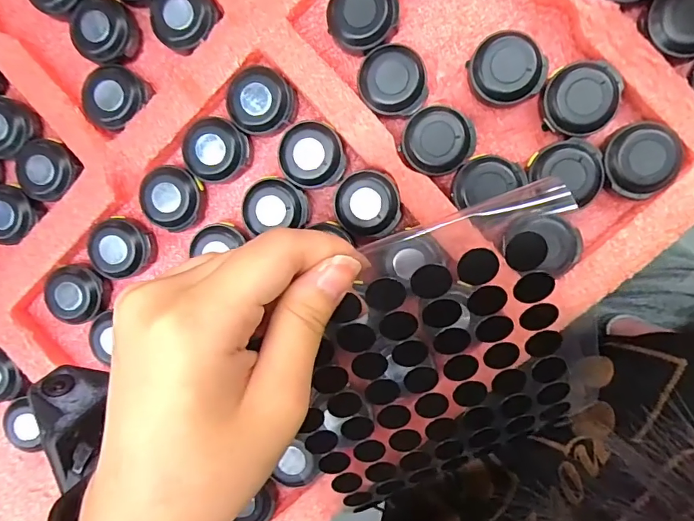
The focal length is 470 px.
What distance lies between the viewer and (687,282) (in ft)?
1.206

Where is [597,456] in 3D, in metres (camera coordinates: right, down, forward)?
(0.106, 0.082, 0.197)

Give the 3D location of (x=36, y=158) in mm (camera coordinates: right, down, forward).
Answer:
(-146, -48, 220)

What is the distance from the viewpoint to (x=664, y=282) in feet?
1.199

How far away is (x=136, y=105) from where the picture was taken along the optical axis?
0.214 meters

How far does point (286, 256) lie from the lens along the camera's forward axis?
13.5 centimetres

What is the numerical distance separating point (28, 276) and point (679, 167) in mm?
294

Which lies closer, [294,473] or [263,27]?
[263,27]

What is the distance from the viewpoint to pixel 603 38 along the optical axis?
187 millimetres

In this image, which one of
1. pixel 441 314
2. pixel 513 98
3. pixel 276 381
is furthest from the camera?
pixel 513 98

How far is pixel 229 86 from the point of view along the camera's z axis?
209 mm

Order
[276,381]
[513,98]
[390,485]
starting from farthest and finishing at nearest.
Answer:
[390,485] > [513,98] > [276,381]

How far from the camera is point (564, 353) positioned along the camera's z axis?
319mm

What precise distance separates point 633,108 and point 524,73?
5.1cm

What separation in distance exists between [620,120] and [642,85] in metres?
0.016

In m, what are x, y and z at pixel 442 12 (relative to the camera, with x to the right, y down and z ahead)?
(0.041, -0.108, 0.202)

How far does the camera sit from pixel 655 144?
0.185m

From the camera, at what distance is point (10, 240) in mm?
228

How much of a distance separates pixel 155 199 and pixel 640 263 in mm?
211

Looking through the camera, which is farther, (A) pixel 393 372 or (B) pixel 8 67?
(B) pixel 8 67

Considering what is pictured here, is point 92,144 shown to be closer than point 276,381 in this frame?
No

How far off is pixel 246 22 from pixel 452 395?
0.180 meters
